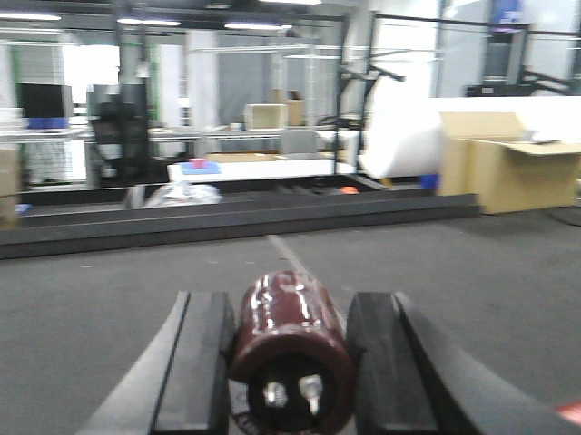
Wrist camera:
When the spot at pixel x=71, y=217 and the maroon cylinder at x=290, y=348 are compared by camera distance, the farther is the spot at pixel x=71, y=217.
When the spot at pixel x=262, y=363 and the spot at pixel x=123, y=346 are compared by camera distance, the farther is the spot at pixel x=123, y=346.
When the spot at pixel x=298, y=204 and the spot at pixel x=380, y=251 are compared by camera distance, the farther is the spot at pixel x=298, y=204.
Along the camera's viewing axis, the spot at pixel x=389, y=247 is 118 centimeters out.
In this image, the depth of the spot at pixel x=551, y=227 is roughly 131 centimeters.
